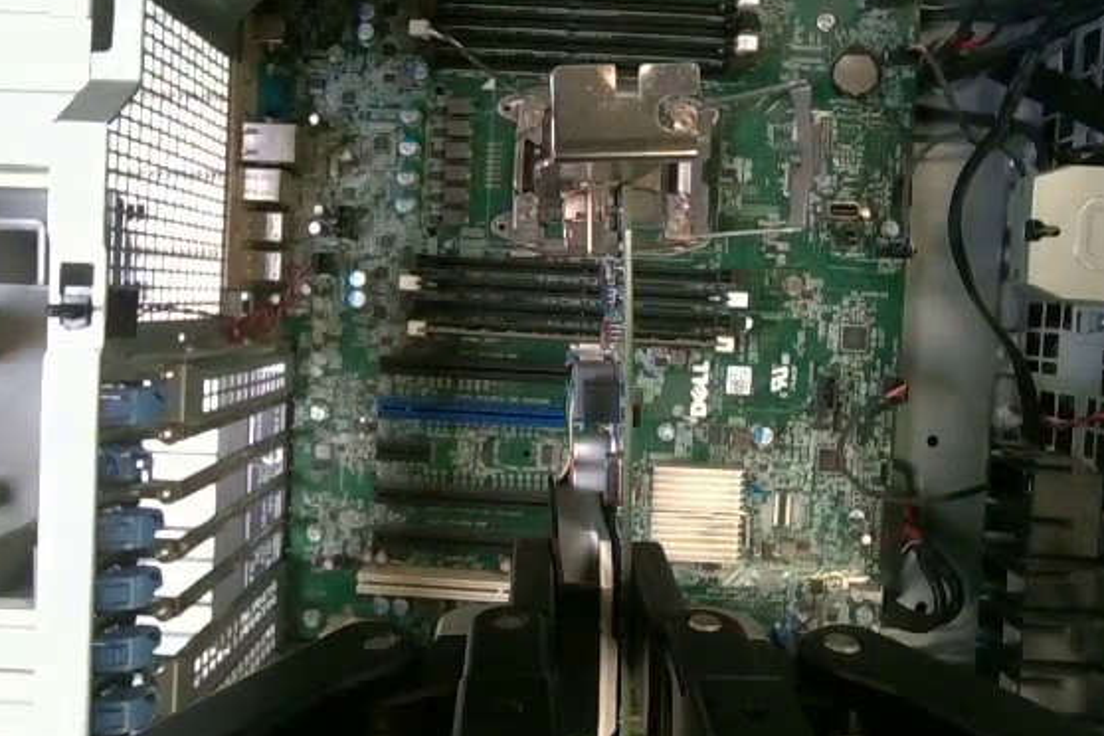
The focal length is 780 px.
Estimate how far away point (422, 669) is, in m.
0.099
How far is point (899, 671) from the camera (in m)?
0.093
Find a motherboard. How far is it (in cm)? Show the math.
Position in the image: (463, 107)
Edge pixels: (283, 303), (900, 310)
Apparent size = sqrt((900 - 283)**2 + (310 - 303)**2) = 617 px
Physical size ~ 28.7 cm
Distance = focal length * physical size / apparent size = 780 * 28.7 / 617 = 36.3 cm
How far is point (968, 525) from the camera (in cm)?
36.6
